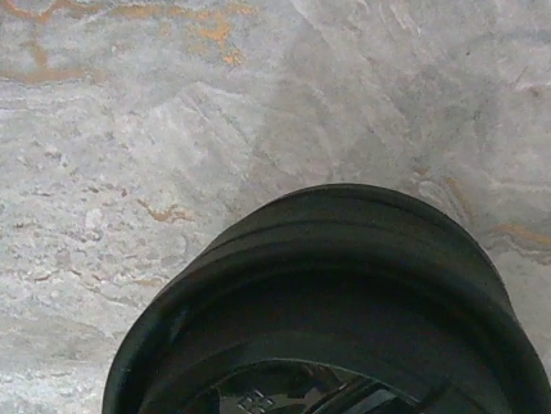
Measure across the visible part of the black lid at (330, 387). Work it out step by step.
Real size ≈ 8.7 cm
Edge pixels: (108, 387), (547, 387)
Apparent size = 547 − 108 = 439 px
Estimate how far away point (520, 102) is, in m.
0.114
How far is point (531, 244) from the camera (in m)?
0.123
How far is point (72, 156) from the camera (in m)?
0.139
